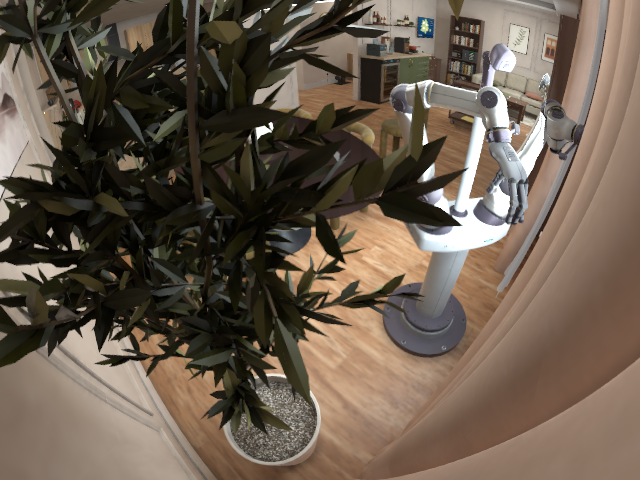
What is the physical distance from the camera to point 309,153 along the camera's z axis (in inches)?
8.94

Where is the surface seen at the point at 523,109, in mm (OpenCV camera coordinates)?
(3961, -2540, 4460)

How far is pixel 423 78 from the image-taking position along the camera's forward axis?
5691mm

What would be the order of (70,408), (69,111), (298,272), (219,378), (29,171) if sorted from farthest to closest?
(298,272), (29,171), (70,408), (219,378), (69,111)

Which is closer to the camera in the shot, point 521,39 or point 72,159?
point 72,159

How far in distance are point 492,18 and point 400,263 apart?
6.94 m

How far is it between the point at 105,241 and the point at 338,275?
1861 mm

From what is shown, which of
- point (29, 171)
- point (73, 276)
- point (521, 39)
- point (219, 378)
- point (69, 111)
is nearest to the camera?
point (73, 276)

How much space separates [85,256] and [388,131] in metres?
3.10

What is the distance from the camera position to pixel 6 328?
0.09m

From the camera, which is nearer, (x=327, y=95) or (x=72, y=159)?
(x=72, y=159)

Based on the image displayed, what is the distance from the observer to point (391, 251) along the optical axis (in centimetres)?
221.1

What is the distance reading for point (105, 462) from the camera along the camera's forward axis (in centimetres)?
44.4

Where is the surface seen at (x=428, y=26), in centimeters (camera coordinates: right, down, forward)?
(263.8, -519.1, 560.4)

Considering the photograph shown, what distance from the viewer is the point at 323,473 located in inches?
43.73

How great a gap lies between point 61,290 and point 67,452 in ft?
1.79

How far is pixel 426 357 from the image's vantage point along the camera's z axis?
1.55m

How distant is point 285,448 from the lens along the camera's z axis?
0.88 meters

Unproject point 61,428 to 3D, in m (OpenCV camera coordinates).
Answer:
(-0.568, 0.414, 0.381)

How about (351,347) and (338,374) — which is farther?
(351,347)

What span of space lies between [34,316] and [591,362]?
278 millimetres

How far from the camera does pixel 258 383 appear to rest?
1.08 m

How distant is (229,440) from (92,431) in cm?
50.3
